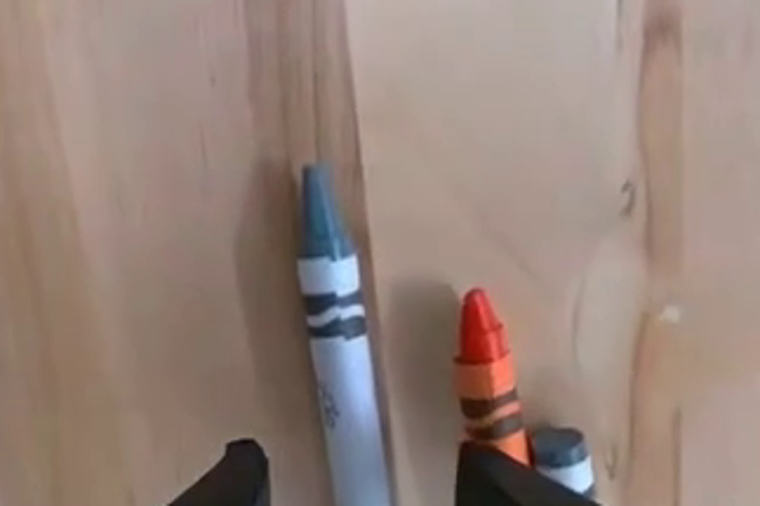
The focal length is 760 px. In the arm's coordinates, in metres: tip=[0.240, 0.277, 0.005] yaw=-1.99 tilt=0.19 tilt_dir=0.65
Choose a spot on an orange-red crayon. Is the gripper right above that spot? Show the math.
Orange-red crayon: at (483, 363)
Spot straight below the gripper: (379, 455)
Error right in the image ≈ 0.014 m
Error up in the image ≈ 0.015 m
Image right, in the arm's axes = (cos(yaw), sin(yaw)) = (cos(-1.99), sin(-1.99)) = (-0.407, -0.913)
Image up, in the arm's axes = (-sin(yaw), cos(yaw)) = (0.913, -0.407)
Move = error right × image right + error up × image up = 0.014 × (-0.407, -0.913) + 0.015 × (0.913, -0.407) = (0.008, -0.019) m
New position = tip + move = (0.240, 0.277) + (0.008, -0.019) = (0.248, 0.258) m
Length of the move = √(0.008² + (-0.019)²) = 0.021 m
Lined up (within 0.02 m)? 0.021 ≥ 0.02, so no
